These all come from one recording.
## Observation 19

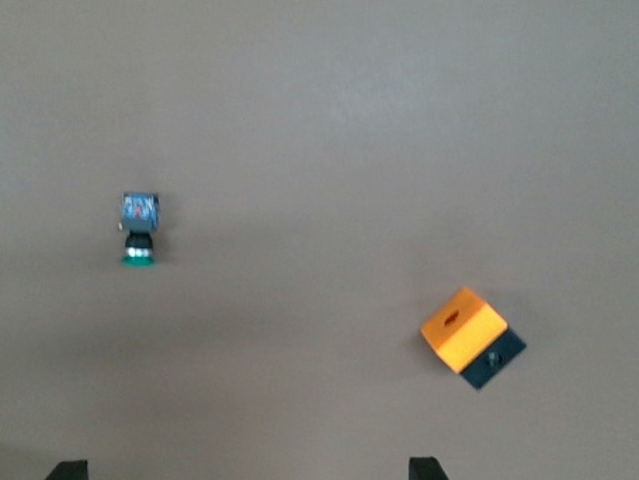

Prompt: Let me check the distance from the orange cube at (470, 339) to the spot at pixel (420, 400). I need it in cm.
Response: ~13.1 cm.

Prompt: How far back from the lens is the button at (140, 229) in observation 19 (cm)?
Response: ~56.6 cm.

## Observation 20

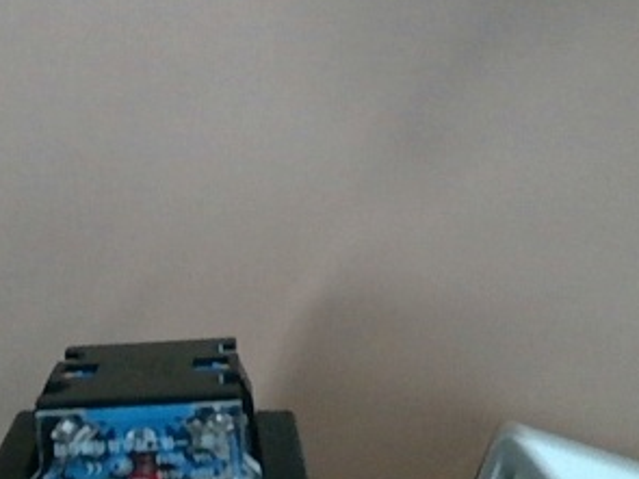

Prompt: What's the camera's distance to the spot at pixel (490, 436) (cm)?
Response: ~37.5 cm.

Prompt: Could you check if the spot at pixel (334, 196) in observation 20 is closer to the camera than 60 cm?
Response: Yes.

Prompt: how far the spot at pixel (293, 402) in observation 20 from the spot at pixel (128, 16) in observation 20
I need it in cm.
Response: ~17.0 cm.

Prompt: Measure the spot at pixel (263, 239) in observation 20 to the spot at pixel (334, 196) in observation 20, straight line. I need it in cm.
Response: ~3.3 cm.

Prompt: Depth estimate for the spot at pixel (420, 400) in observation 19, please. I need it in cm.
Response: ~64.6 cm.

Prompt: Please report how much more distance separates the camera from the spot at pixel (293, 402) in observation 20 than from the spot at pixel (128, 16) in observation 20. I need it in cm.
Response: ~5.5 cm.

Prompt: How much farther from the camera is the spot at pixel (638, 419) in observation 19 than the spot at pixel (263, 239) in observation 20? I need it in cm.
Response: 32.8 cm.

